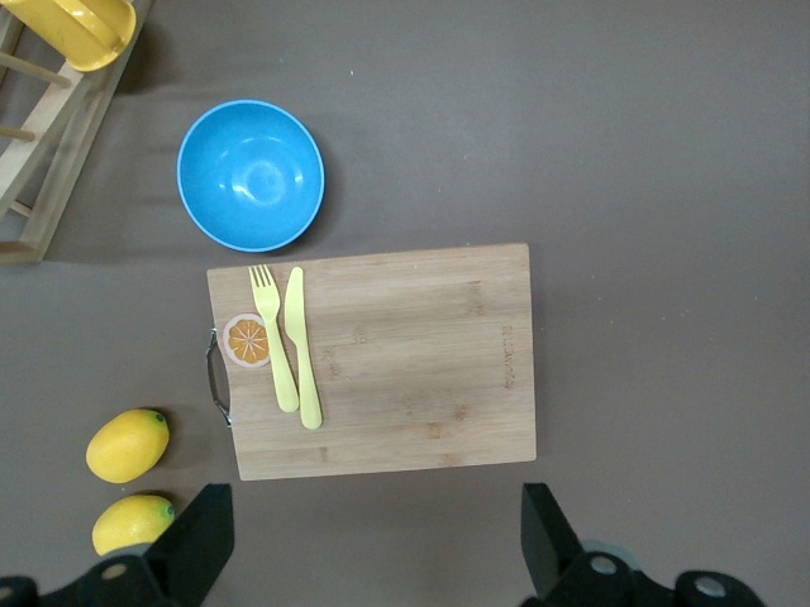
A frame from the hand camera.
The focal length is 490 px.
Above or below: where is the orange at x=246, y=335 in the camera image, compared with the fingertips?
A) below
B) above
B
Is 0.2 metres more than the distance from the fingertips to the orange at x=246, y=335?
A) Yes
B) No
B
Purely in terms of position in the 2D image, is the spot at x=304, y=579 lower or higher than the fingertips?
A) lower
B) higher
A
